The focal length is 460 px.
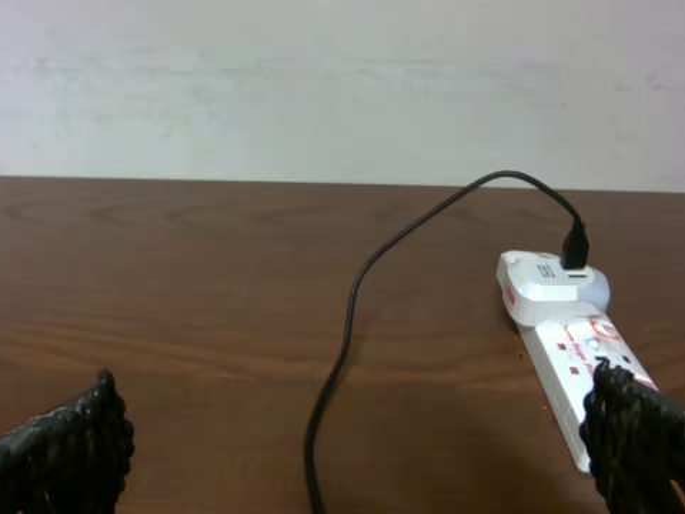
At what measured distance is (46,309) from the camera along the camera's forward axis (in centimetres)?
39.6

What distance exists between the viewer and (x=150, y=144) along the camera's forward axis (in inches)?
23.89

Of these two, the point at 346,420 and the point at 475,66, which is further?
the point at 475,66

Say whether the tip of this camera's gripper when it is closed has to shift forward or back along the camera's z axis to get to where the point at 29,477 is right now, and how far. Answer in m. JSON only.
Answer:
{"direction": "back", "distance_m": 0.027}

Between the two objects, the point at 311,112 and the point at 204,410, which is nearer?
the point at 204,410

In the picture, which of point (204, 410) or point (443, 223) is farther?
point (443, 223)

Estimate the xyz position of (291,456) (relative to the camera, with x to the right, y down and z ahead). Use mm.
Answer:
(-29, 117, 272)

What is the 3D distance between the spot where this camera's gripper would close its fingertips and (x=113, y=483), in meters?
0.05

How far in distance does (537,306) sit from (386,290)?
132mm

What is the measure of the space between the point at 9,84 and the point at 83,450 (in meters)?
0.67

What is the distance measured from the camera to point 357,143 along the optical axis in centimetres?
59.0

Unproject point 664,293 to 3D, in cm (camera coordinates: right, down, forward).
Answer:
(28.4, 3.2, 40.2)

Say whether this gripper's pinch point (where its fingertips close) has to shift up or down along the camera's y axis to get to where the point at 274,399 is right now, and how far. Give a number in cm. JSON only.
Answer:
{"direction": "down", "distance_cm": 6.0}

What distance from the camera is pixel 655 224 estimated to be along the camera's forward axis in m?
0.51

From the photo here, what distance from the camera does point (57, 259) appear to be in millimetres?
464

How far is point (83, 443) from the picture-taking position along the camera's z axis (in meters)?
0.08

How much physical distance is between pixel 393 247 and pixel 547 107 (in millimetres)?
271

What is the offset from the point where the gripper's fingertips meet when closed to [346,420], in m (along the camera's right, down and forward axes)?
(0.001, 0.069, 0.199)

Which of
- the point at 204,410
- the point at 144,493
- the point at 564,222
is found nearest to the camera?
the point at 144,493

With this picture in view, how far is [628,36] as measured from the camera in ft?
1.67

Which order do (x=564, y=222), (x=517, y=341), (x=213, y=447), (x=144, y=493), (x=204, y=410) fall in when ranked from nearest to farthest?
(x=144, y=493) < (x=213, y=447) < (x=204, y=410) < (x=517, y=341) < (x=564, y=222)

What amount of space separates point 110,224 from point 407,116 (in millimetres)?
371

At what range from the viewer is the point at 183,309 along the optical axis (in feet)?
1.29

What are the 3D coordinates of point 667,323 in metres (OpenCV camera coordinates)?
(0.263, 0.054, 0.369)

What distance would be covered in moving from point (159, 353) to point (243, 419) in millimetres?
96

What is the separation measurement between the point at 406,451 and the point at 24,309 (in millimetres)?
340

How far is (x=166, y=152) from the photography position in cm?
61.0
